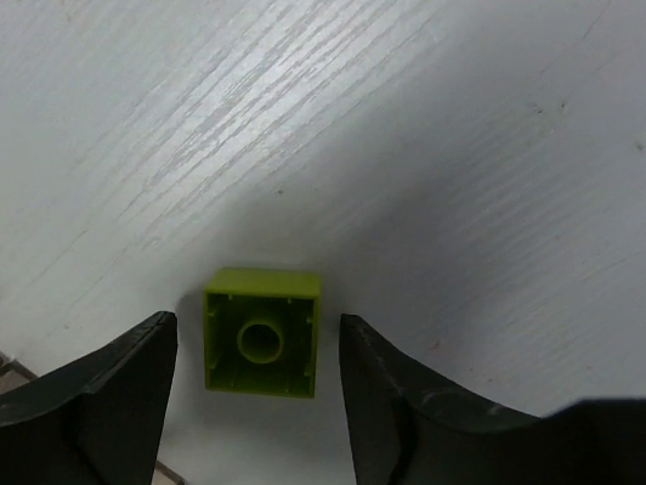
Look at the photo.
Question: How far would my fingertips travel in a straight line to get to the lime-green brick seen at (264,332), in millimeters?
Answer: 10

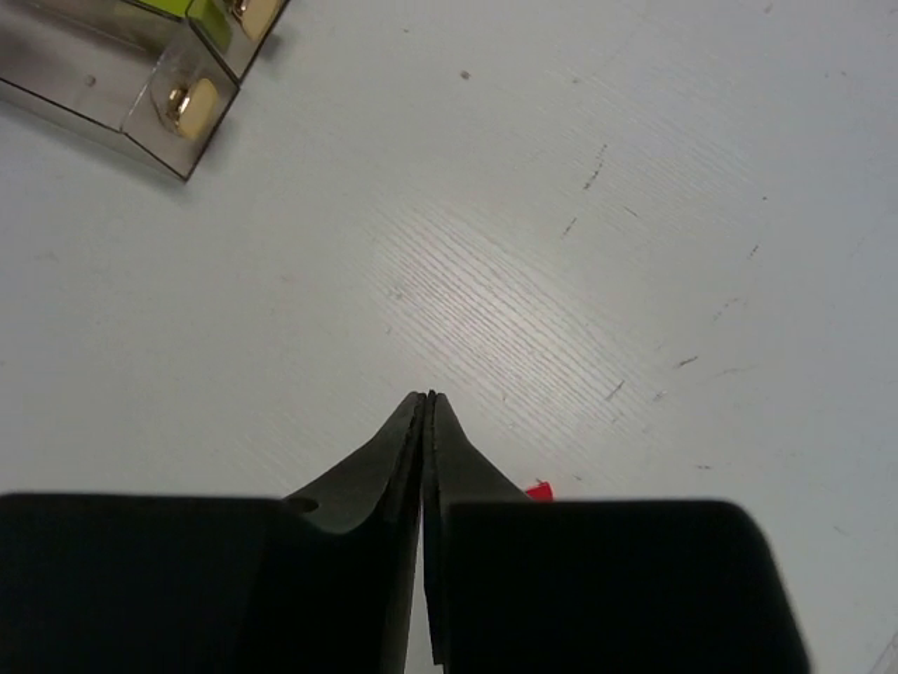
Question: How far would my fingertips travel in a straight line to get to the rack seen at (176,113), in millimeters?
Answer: 297

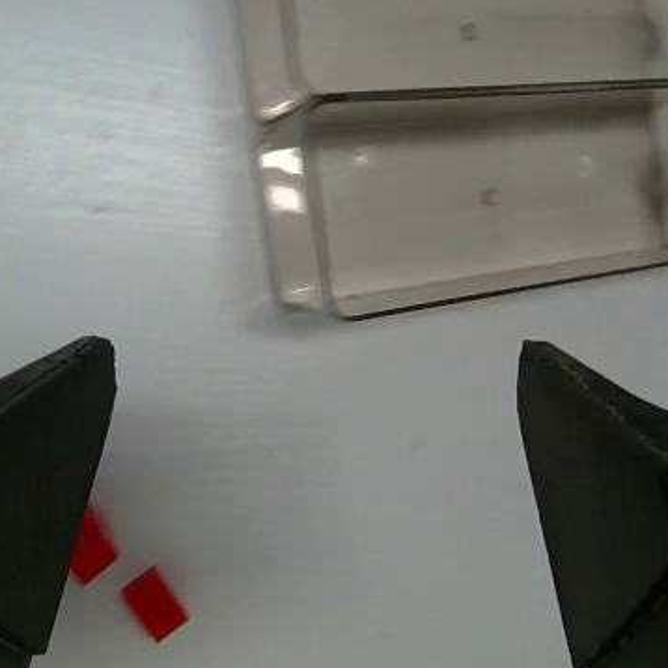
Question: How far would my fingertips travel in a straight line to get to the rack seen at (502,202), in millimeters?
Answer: 228

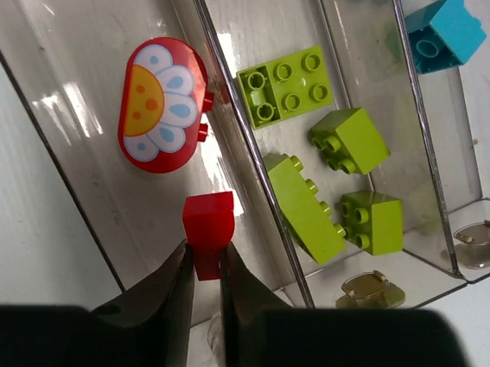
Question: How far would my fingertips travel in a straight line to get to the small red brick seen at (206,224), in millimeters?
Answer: 24

